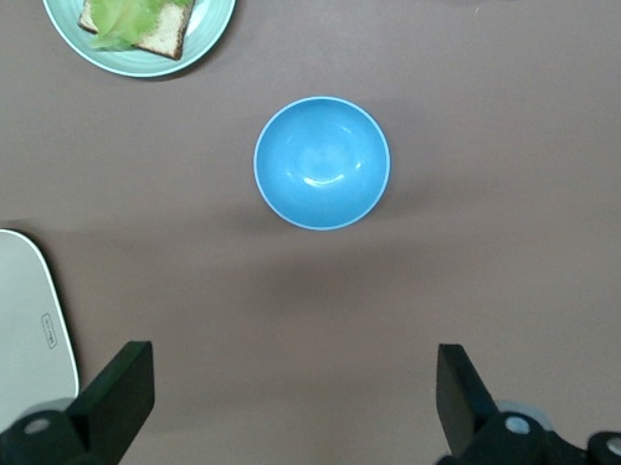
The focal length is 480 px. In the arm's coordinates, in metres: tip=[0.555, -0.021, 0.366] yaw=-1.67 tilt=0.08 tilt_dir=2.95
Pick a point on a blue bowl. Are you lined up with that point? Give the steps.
Blue bowl: pixel (322, 155)
Going straight down, the gripper lands at: (320, 175)
Offset right in the image: about 0.002 m
Offset up in the image: about 0.020 m
Image right, in the arm's axes = (cos(yaw), sin(yaw)) = (cos(-1.67), sin(-1.67)) = (-0.099, -0.995)
Image up, in the arm's axes = (-sin(yaw), cos(yaw)) = (0.995, -0.099)
Move = offset right * image right + offset up * image up = 0.002 * (-0.099, -0.995) + 0.020 * (0.995, -0.099) = (0.020, -0.004) m
Target = tip + move = (0.555, -0.021) + (0.020, -0.004) = (0.575, -0.025) m
Distance to move = sqrt(0.020^2 + (-0.004)^2) = 0.02040 m
Lined up (within 0.02 m)? 0.02040 >= 0.02, so no
